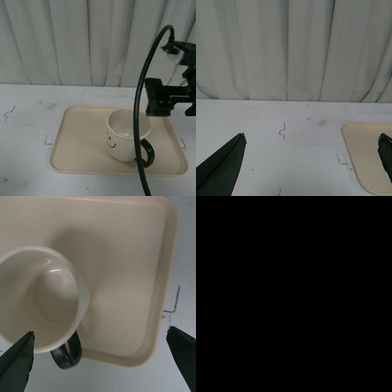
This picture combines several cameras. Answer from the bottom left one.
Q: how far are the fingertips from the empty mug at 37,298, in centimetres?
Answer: The fingertips are 15.0 centimetres from the empty mug at 37,298.
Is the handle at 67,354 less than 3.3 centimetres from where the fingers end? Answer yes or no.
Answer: No.
